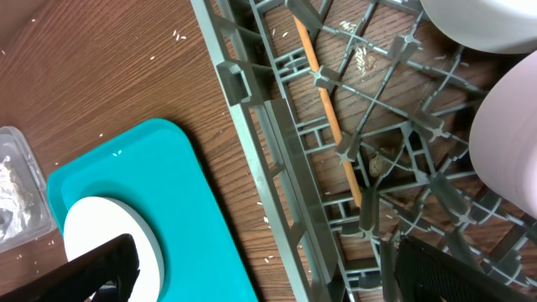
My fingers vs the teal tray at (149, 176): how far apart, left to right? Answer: From here, 6.1in to the left.
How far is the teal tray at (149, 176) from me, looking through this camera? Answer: Depth: 14.1in.
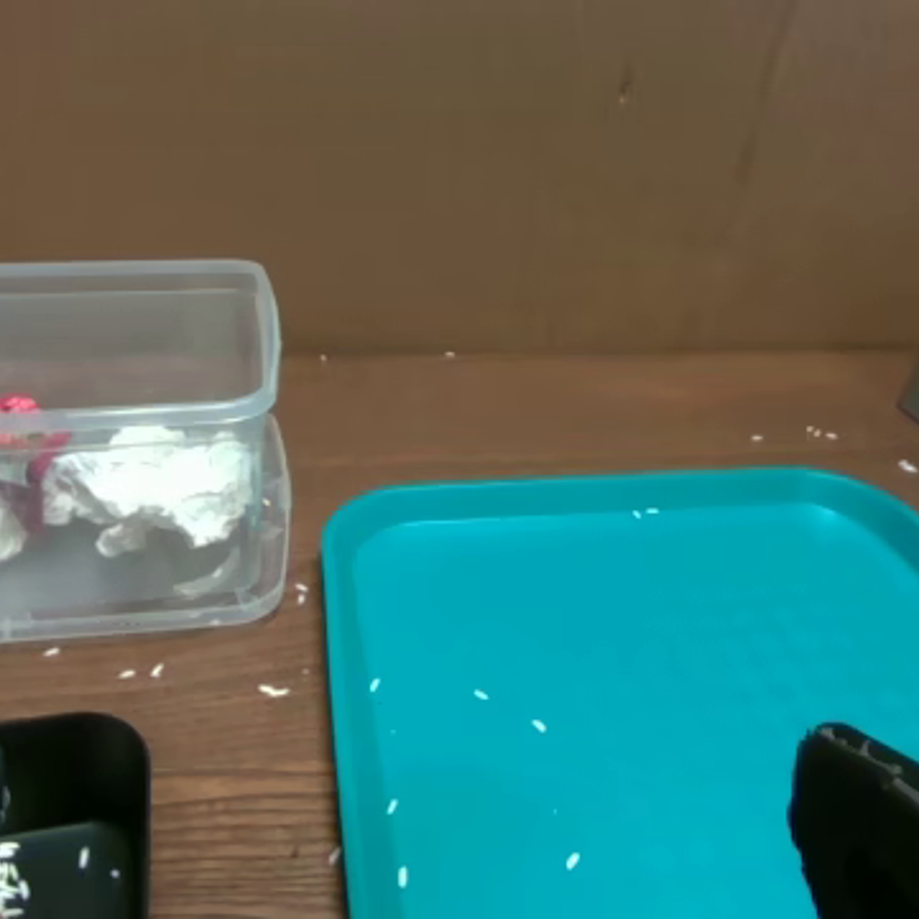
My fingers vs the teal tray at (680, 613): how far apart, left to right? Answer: From here, 4.9in to the right.
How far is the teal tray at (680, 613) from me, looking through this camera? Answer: Depth: 14.6in.
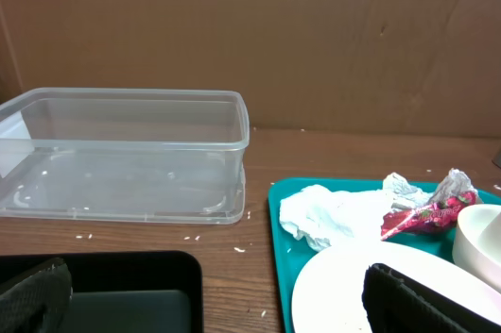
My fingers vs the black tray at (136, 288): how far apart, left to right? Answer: From here, 3.0in to the left.
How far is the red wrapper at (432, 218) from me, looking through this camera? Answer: Depth: 12.7in.
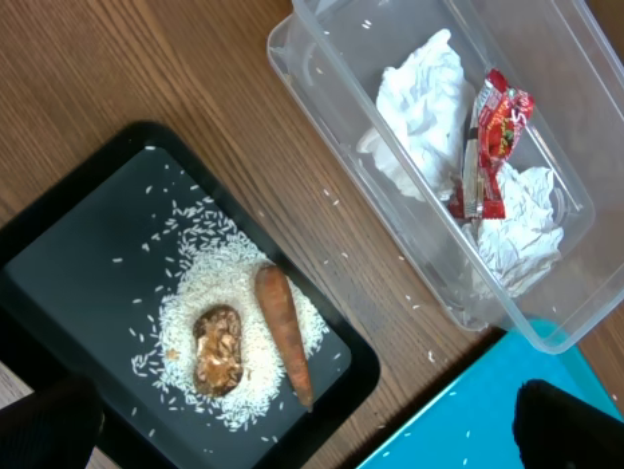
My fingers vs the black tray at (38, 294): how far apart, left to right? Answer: From here, 7.8in to the left.
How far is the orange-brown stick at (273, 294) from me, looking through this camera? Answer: Depth: 13.0in.
